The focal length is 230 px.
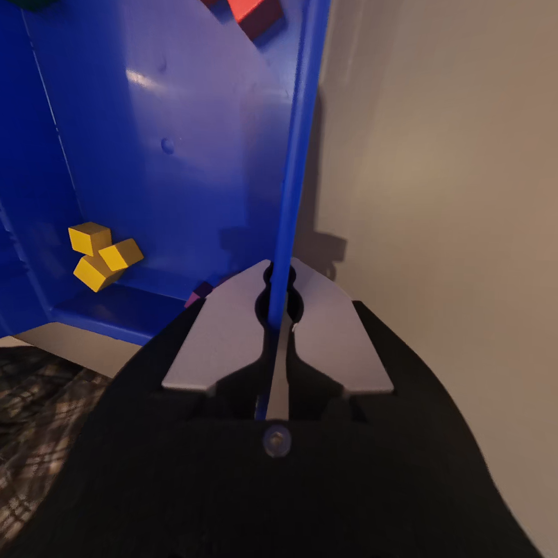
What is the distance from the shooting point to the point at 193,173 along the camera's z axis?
162 millimetres

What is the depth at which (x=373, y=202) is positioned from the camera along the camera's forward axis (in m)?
0.152

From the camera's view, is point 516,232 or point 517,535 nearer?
point 517,535

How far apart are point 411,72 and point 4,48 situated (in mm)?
235

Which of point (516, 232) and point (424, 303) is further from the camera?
point (424, 303)

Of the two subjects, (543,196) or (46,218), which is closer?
(543,196)

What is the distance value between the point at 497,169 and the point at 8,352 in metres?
0.661

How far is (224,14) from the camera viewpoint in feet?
0.396

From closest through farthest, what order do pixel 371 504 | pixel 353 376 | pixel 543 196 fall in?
pixel 371 504
pixel 353 376
pixel 543 196

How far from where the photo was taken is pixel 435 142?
0.427 ft

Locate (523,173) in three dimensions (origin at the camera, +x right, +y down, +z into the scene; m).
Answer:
(0.133, -0.058, 0.128)

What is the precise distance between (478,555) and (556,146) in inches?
7.00

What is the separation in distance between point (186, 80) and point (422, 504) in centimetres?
20.0

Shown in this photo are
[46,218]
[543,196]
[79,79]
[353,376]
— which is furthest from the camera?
[46,218]

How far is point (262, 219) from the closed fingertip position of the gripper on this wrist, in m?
0.041

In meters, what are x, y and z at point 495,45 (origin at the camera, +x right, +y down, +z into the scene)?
(0.101, -0.109, 0.109)

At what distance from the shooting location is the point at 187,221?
18.0 centimetres

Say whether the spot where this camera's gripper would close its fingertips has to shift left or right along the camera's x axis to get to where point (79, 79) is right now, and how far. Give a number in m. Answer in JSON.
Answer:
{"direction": "left", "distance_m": 0.129}

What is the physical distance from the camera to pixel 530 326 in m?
0.165

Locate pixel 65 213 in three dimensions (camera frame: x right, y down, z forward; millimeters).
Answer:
(-173, -53, 189)

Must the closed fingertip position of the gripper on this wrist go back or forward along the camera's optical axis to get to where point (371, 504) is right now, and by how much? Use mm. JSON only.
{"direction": "back", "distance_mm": 103}

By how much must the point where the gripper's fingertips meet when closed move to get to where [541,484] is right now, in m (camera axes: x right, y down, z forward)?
(0.262, 0.214, 0.090)

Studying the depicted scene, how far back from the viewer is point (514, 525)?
0.138 feet

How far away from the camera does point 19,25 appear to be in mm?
144

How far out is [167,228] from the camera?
7.37 inches

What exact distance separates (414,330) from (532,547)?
16.1 cm

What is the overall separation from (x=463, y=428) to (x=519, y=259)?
149 millimetres
